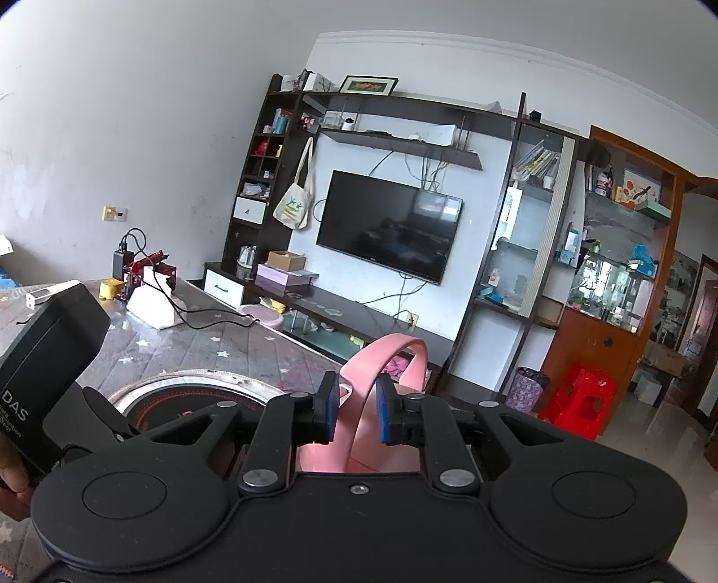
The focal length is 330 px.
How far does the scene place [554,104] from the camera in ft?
5.98

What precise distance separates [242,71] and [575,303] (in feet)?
10.07

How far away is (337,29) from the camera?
239.4cm

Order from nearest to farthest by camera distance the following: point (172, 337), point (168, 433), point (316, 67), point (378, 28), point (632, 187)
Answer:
point (168, 433)
point (172, 337)
point (632, 187)
point (378, 28)
point (316, 67)

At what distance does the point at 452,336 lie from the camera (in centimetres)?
233.8

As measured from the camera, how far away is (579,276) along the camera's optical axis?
2030 millimetres

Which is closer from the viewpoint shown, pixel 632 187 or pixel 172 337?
pixel 172 337

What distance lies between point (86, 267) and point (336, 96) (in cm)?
212.3

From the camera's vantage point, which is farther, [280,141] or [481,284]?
[280,141]

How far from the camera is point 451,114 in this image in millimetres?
1949

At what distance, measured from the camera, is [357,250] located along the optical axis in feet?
8.34

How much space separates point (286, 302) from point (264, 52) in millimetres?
2088

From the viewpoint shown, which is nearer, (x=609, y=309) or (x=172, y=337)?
(x=172, y=337)

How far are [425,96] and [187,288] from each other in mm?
2263

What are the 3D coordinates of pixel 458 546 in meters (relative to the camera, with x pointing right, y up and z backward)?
(0.016, -0.040, -0.041)

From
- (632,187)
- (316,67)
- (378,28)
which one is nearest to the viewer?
(632,187)

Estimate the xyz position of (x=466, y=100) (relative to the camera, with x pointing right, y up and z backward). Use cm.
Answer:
(79.2, 146.4, -208.1)

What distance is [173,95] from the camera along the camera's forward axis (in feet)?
5.56

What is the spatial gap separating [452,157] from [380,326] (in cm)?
126.8

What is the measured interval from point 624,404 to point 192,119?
15.382 ft

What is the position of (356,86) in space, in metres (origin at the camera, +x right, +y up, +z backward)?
(-0.022, 1.583, -2.157)

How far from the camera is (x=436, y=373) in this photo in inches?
72.79

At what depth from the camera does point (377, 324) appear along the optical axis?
2305 mm
